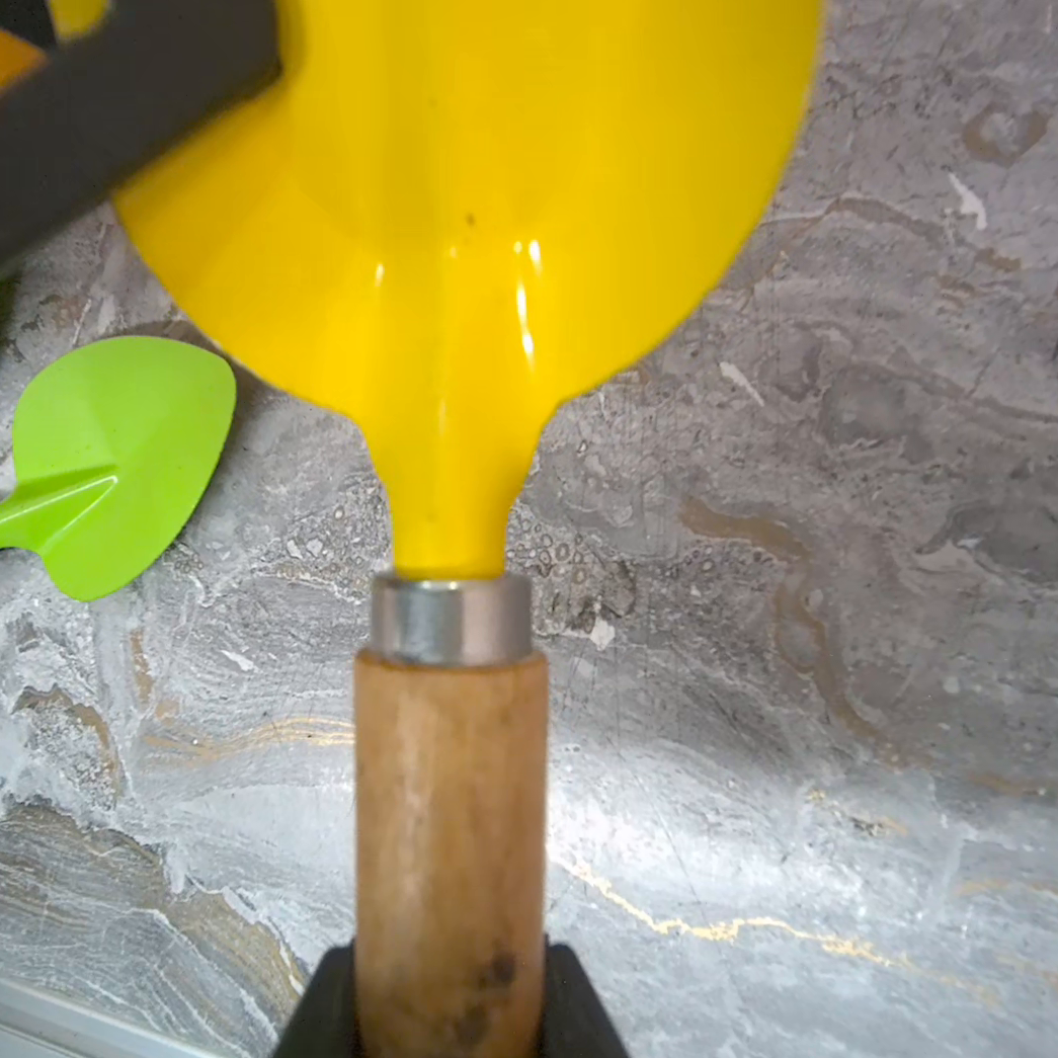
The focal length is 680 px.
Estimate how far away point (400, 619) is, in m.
0.07
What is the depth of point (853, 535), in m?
0.16
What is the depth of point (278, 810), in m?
0.21
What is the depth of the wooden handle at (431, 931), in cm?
6.9
